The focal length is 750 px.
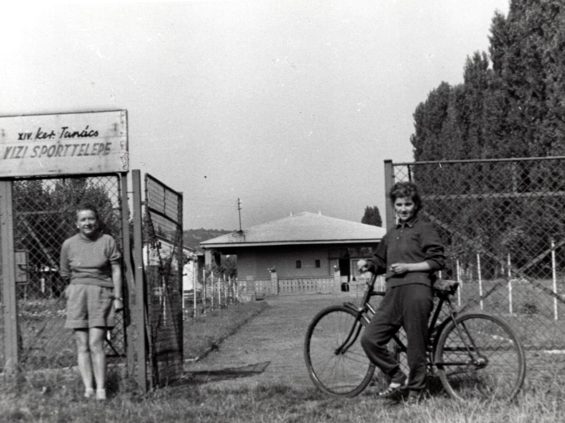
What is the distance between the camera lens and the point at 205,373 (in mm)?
8003

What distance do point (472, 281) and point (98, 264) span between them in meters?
8.72

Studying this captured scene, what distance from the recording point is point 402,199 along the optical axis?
586 cm

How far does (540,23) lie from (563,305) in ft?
46.7

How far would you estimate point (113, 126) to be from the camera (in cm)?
665

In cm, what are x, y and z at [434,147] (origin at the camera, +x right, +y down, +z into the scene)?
(827, -347, 4090)

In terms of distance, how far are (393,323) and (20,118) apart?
12.4ft

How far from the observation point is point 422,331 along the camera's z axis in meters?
5.67

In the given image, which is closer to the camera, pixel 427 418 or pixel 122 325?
pixel 427 418

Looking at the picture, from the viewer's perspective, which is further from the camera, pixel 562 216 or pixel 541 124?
pixel 541 124

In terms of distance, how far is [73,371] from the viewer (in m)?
6.94

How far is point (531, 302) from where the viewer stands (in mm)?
14584

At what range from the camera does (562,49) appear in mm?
24550

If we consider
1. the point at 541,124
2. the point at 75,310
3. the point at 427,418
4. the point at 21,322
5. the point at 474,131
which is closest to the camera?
the point at 427,418

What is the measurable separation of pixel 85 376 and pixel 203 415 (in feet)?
4.32

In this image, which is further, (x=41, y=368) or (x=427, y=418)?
(x=41, y=368)

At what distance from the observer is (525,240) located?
10.9m

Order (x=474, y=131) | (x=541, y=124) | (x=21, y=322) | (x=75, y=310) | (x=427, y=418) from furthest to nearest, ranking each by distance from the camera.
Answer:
(x=474, y=131) > (x=541, y=124) > (x=21, y=322) > (x=75, y=310) > (x=427, y=418)

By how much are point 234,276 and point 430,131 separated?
16.3 metres

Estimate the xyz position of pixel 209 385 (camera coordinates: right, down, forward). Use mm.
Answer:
(-676, 1620, 6950)

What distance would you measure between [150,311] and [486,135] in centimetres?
2658

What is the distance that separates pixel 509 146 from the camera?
29.5 meters

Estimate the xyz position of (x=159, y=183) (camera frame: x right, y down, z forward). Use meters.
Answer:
(-1.17, -0.27, 7.10)
